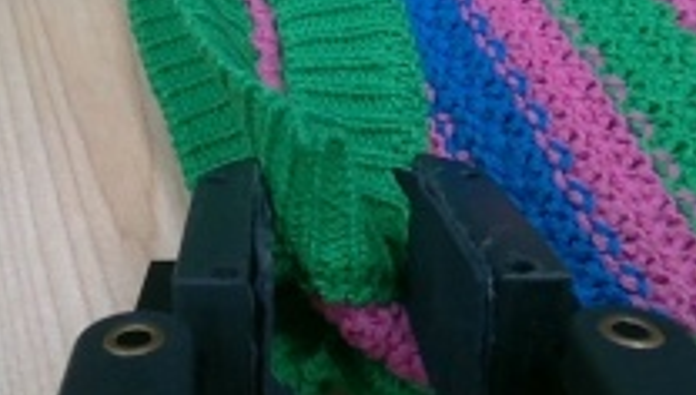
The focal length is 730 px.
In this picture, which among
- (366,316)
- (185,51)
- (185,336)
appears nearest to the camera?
(185,336)

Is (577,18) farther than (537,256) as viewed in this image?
Yes

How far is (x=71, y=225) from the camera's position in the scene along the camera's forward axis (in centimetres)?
11.9

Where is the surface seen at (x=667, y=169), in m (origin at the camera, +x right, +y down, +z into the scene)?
(0.046, -0.004, 0.111)

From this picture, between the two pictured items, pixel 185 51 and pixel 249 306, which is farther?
pixel 185 51

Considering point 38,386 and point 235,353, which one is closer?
point 235,353

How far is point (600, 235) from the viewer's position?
97mm

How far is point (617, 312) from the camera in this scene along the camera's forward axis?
71 mm

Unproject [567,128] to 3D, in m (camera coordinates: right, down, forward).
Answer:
(0.030, -0.010, 0.105)

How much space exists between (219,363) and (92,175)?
65 mm

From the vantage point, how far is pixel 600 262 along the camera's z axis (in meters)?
0.094

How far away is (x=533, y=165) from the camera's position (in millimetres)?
98

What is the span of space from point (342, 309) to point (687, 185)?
5.6 centimetres

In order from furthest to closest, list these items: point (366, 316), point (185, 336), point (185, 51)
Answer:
1. point (185, 51)
2. point (366, 316)
3. point (185, 336)

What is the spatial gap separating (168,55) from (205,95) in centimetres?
1.5

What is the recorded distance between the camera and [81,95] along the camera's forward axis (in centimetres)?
13.0

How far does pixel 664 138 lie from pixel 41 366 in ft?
0.327

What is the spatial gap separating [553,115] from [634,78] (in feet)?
0.070

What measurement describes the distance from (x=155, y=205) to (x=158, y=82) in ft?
0.069

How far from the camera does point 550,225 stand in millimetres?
96

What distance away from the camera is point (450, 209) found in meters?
0.081

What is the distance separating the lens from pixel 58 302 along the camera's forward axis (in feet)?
0.369

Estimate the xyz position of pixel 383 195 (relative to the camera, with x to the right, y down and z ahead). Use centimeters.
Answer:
(0.4, 0.0, 9.5)
